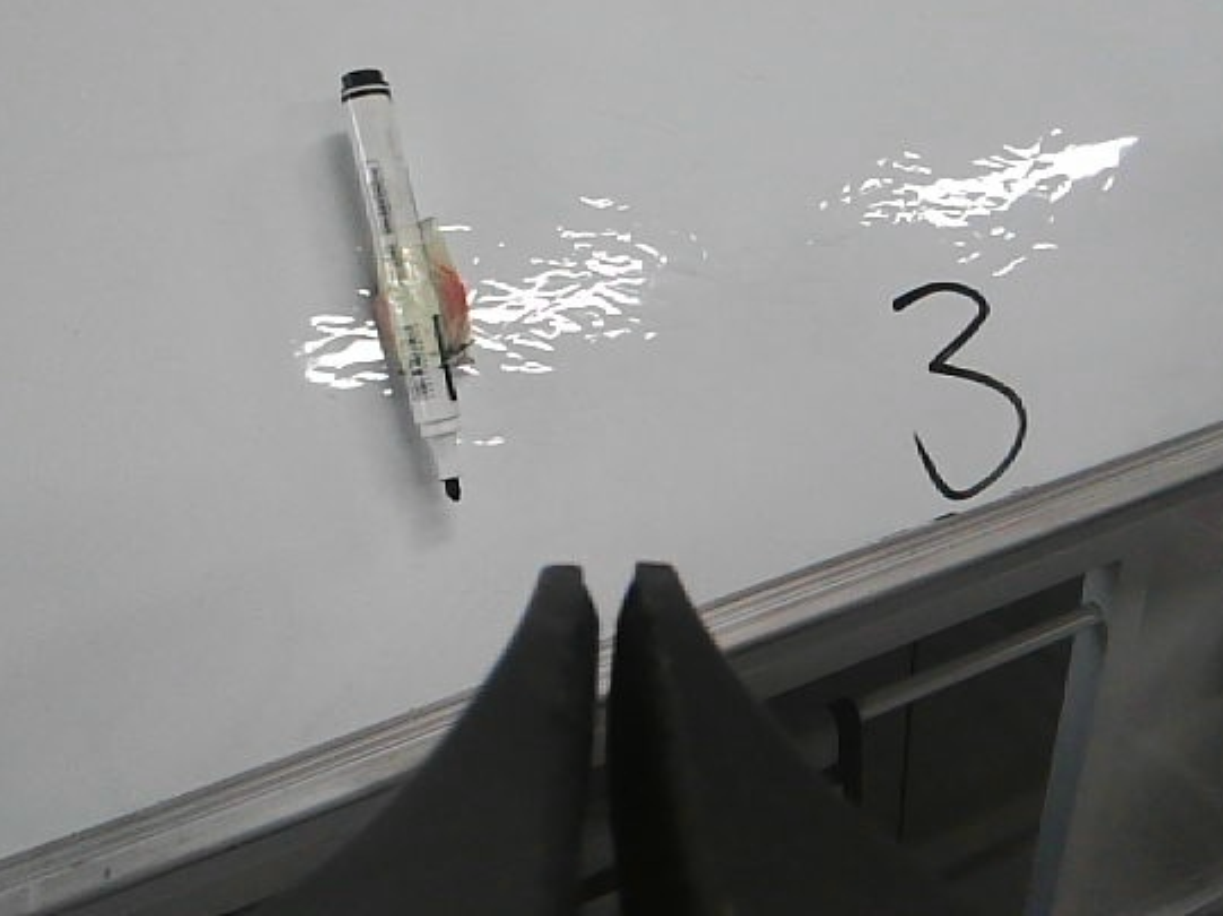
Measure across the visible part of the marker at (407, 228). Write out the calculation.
Physical span ≈ 13.3 cm
Endpoints: (383, 76), (450, 498)
Apparent span = √((450 - 383)² + (498 - 76)²) = 427 px
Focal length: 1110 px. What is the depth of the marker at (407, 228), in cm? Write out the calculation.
Distance from the camera = focal length · physical span / apparent span = 1110 · 13.3 / 427 = 34.6 cm
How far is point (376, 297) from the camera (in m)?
0.362
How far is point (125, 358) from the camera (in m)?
0.340
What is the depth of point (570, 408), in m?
0.379
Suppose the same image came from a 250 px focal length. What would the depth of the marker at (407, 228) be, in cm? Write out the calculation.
Distance from the camera = focal length · physical span / apparent span = 250 · 13.3 / 427 = 7.8 cm
